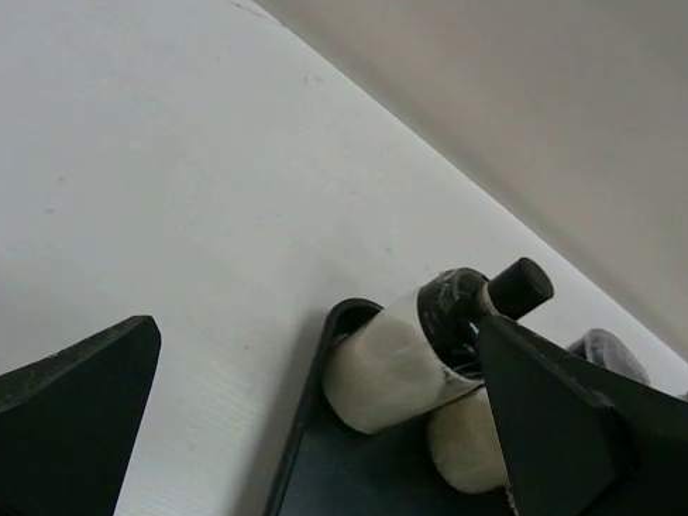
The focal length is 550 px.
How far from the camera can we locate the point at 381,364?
0.996ft

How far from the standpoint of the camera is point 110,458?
119 mm

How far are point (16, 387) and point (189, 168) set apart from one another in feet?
0.960

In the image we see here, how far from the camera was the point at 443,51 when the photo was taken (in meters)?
0.584

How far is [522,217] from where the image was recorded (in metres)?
0.696

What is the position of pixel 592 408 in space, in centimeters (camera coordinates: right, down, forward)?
(3.8, 2.3, 8.4)

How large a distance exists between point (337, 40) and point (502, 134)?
214 mm

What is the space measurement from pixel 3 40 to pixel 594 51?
51.4cm

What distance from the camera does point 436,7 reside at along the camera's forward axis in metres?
0.557

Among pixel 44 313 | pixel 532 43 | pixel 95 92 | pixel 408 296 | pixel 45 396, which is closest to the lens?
pixel 45 396

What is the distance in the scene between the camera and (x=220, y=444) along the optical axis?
0.277 meters

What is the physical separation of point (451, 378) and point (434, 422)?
9.5 cm

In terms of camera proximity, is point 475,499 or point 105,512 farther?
point 475,499

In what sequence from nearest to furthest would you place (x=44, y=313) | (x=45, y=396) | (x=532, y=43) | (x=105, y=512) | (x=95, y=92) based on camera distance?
(x=45, y=396) < (x=105, y=512) < (x=44, y=313) < (x=95, y=92) < (x=532, y=43)

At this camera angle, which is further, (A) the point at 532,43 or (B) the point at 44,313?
(A) the point at 532,43

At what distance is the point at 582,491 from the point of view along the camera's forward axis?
8.7 cm

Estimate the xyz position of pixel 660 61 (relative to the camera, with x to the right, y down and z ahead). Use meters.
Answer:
(0.312, -0.194, 0.545)

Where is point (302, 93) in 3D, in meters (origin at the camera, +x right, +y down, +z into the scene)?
(-0.039, -0.153, 0.513)

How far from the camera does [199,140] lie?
39.0 cm

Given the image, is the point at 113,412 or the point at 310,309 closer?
the point at 113,412

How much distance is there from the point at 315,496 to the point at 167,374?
103mm

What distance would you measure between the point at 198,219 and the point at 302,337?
10.1cm

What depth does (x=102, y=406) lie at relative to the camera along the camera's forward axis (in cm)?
11.5
